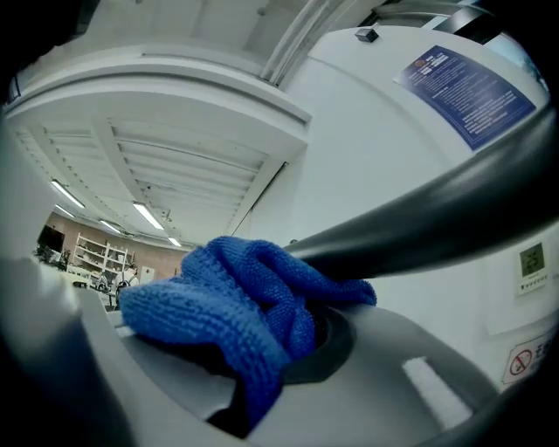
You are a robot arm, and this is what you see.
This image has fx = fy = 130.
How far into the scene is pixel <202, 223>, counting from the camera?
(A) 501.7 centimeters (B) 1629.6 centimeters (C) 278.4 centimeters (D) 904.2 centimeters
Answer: (C)
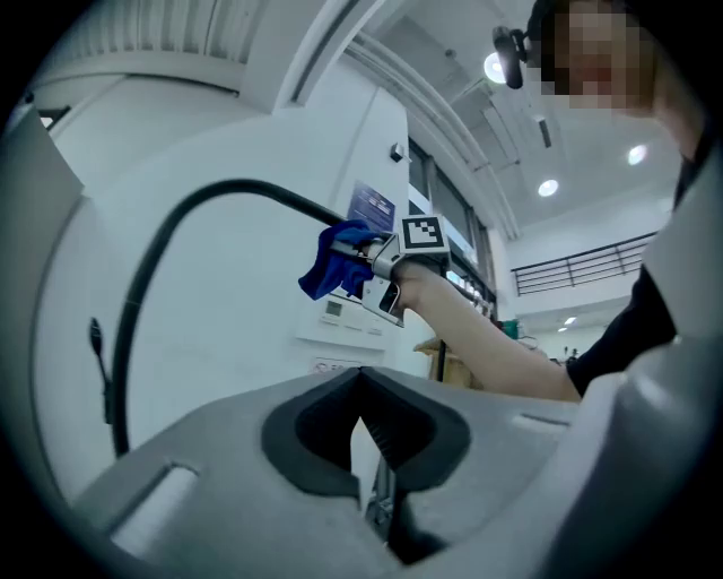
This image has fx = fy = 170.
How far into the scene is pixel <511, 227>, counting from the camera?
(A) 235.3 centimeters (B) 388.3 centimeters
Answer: (B)
